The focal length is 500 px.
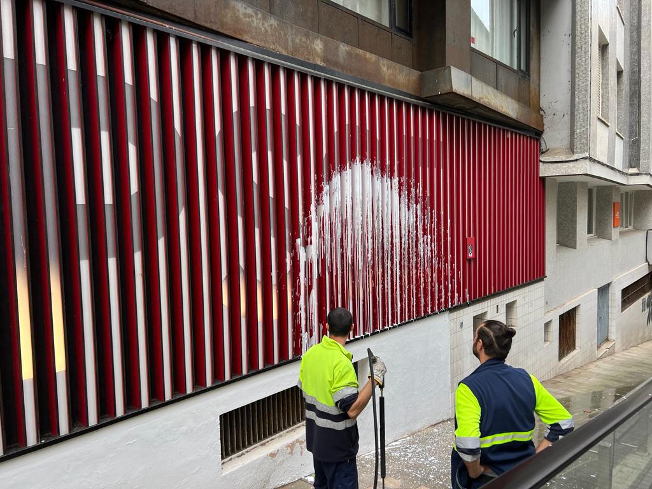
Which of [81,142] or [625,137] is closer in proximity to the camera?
[81,142]

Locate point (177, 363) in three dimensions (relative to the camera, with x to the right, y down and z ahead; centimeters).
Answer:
(-114, 92, 386)

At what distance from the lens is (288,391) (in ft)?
16.5

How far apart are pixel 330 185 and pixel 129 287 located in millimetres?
2319

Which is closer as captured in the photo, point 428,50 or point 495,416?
point 495,416

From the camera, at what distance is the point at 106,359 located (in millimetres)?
3379

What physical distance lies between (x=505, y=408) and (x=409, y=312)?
138 inches

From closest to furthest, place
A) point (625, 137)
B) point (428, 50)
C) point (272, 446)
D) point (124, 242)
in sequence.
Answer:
point (124, 242) < point (272, 446) < point (428, 50) < point (625, 137)

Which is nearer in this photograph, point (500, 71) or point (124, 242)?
point (124, 242)

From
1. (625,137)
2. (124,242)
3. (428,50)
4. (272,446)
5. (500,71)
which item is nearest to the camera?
(124,242)

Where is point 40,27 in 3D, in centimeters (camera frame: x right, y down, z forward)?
(-170, -129, 298)

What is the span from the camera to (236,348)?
4.27m

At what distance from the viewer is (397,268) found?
6.07m

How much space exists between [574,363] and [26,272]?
12.1 meters

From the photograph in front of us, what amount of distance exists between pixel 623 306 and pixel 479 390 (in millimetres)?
16037

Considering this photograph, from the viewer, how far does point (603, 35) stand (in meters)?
10.6

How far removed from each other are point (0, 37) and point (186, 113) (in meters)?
1.26

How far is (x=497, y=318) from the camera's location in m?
8.38

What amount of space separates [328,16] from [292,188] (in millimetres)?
2023

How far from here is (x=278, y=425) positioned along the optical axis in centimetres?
493

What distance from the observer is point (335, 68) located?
5.17 m

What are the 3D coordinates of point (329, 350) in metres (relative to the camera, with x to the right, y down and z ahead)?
(0.02, 0.73, 3.47)

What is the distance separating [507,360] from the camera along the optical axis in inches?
342
